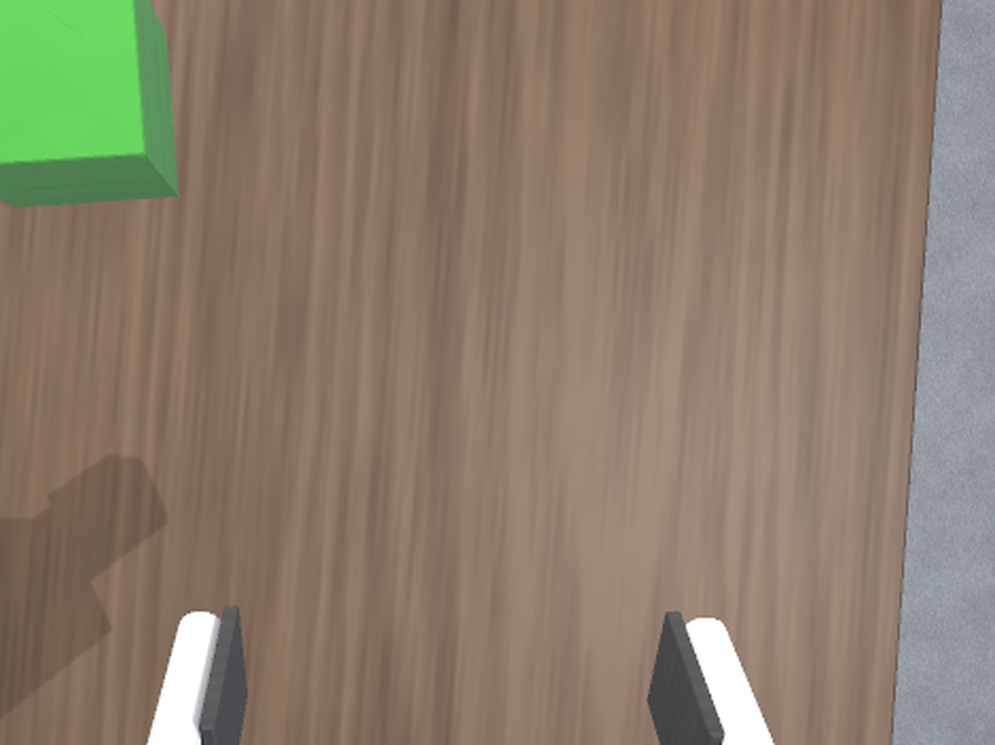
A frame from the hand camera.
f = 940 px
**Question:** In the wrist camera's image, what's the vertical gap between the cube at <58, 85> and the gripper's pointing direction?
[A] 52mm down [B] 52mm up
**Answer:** B

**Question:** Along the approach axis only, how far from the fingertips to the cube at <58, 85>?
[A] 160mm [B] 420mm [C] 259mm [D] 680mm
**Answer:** A

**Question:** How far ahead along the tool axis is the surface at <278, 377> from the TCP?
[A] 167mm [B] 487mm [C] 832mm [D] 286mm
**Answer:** A

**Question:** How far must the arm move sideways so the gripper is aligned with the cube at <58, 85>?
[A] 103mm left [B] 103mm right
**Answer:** A

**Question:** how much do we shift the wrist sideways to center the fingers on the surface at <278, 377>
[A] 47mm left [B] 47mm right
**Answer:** A

